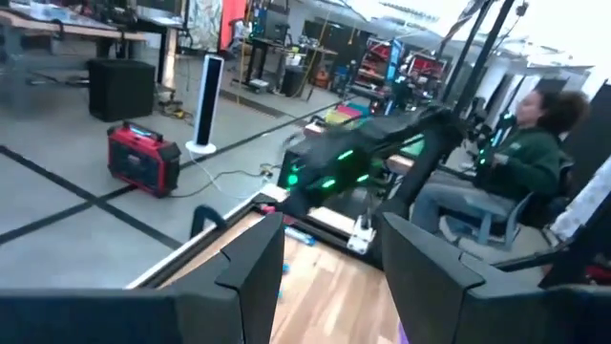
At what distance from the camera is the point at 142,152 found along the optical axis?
2130 millimetres

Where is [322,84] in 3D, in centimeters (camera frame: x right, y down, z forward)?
(27.7, -169.8, 581.6)

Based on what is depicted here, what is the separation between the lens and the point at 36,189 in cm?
199.8

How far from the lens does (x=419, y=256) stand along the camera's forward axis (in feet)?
0.249

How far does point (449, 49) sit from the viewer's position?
4.779 metres

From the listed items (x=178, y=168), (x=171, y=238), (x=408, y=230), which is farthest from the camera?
(x=178, y=168)

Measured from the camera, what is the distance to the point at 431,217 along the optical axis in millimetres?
2126

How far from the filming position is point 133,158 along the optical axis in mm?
2183

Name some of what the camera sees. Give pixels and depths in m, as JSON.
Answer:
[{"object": "person", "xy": [520, 157], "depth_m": 1.725}]

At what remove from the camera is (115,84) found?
9.998ft

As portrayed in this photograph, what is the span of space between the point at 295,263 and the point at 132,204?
1.828 m

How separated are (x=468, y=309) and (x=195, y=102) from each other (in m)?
4.641

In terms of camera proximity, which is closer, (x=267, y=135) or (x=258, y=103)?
(x=267, y=135)

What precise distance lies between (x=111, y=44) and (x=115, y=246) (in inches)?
109.61

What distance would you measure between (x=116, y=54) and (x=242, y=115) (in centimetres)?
171.6

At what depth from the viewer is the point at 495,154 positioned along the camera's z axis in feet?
5.598

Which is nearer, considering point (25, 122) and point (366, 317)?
point (366, 317)

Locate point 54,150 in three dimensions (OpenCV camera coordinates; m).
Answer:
(-2.035, -0.197, 2.464)
